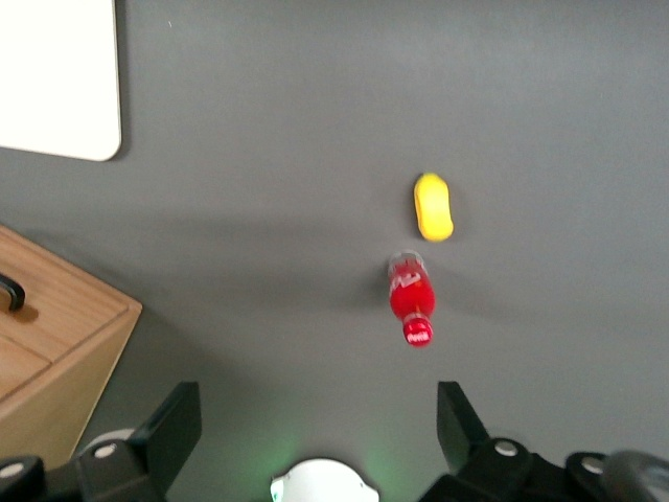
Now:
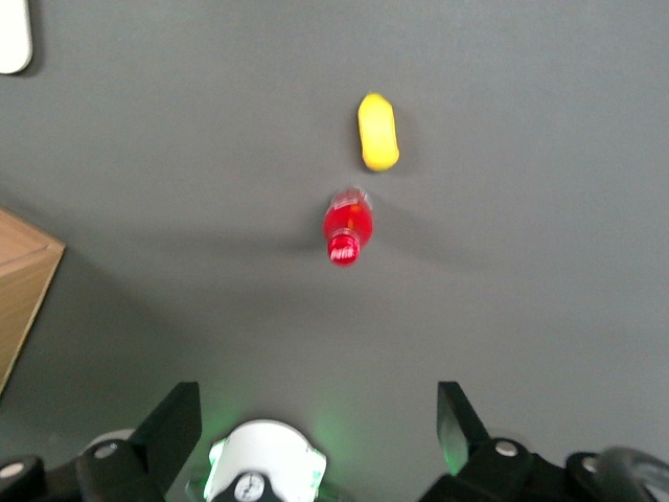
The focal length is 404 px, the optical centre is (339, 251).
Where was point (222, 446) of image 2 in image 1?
[282, 483]
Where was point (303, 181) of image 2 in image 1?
[362, 247]
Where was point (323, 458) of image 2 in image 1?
[376, 493]
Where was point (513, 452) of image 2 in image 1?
on the gripper
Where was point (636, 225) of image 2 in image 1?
out of view
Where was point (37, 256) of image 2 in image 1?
[122, 319]
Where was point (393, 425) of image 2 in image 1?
[441, 462]
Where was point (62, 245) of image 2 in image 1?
[139, 305]
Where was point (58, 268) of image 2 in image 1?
[135, 325]
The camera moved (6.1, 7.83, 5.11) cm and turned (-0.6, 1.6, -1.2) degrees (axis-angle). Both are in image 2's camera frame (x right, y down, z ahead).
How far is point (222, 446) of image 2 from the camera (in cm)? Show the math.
Same point in image 1: (282, 483)
Lens distortion: small
With the camera's turn undone = (282, 483) rotated by (0.6, -1.6, 1.2) degrees = (266, 477)
Disparity in x = 266 - 222 = 44 px
Pixels from centre = 266 - 339 = -73 px
Depth = (focal length × move right - pixels from centre × move ahead) / disparity = (404 × 6.1 - (-73) × 5.11) / 44 = (2464.4 - (-373.03)) / 44 = 2837.43 / 44 = 64.5 cm
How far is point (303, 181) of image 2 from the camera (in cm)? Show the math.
Same point in image 1: (362, 247)
Lens distortion: small
With the camera's turn undone = (362, 247) rotated by (0.6, -1.6, 1.2) degrees = (351, 243)
Disparity in y = 243 - 181 = 62 px
Pixels from centre = 243 - 251 = -8 px
Depth = (focal length × move down - pixels from centre × move ahead) / disparity = (404 × 7.83 - (-8) × 5.11) / 62 = (3163.32 - (-40.88)) / 62 = 3204.2 / 62 = 51.7 cm
